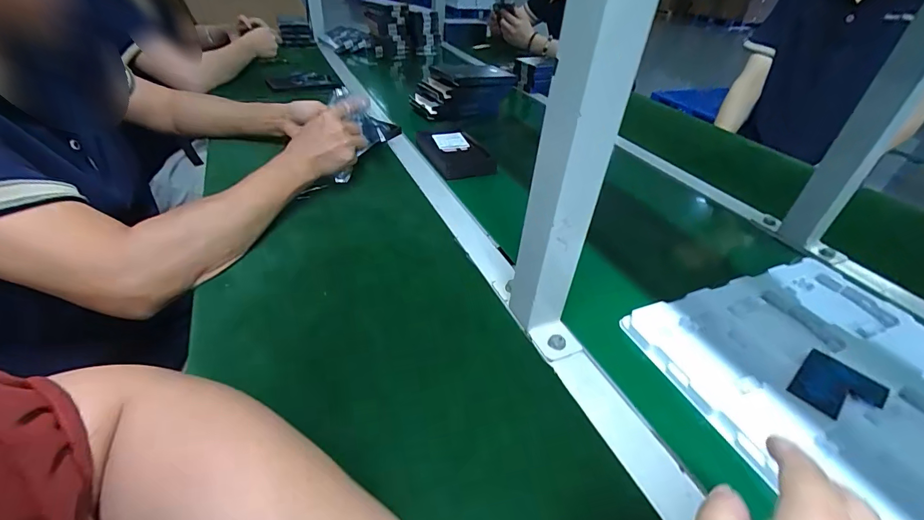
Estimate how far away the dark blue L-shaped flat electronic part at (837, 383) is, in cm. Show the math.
Opposite edges: (802, 362), (883, 407)
Actual size ≈ 8.3 cm
Size in the image = √((883 - 802)² + (407 - 362)²) = 93 px
Focal length ≈ 400 px
Depth = focal length · actual size / size in the image = 400 · 8.3 / 93 = 35.7 cm
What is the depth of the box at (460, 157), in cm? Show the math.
Opposite edges: (416, 133), (496, 170)
Actual size ≈ 15.8 cm
Size in the image = √((496 - 416)² + (170 - 133)²) = 88 px
Depth = focal length · actual size / size in the image = 400 · 15.8 / 88 = 71.8 cm
